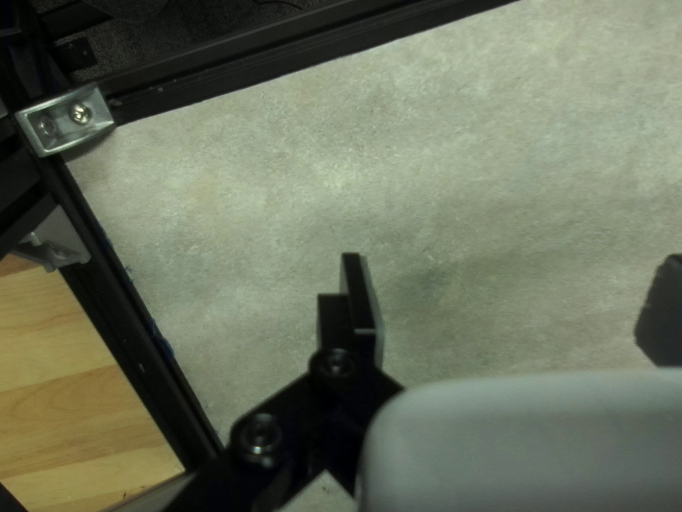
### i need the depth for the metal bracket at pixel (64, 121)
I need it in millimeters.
203 mm.

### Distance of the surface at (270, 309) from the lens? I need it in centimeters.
27.0 cm.

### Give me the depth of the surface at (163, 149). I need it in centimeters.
22.0 cm.

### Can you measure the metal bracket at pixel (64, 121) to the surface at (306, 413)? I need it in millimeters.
173 mm.

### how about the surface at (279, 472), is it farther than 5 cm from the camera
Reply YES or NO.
YES.

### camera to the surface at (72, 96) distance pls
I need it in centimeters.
20.1 cm.

